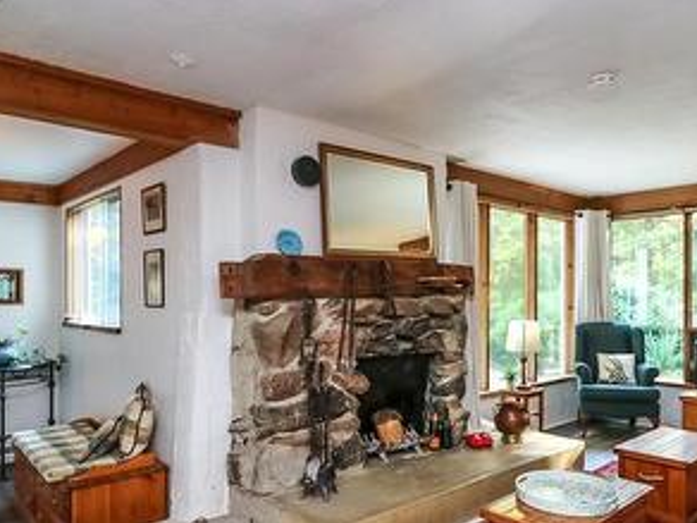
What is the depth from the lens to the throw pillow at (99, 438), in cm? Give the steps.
Edges: (119, 416), (85, 463)
Real size across the view ≈ 35.6 cm
Size in pixels = sqrt((119 - 85)^2 + (463 - 416)^2) = 58 px
Focal length ≈ 560 px
Distance from the camera = focal length * real size / size in pixels = 560 * 35.6 / 58 = 343.7 cm
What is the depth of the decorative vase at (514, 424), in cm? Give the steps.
Edges: (511, 399), (511, 443)
Real size across the view ≈ 32.0 cm
Size in pixels = 443 - 399 = 44 px
Distance from the camera = focal length * real size / size in pixels = 560 * 32.0 / 44 = 407.3 cm
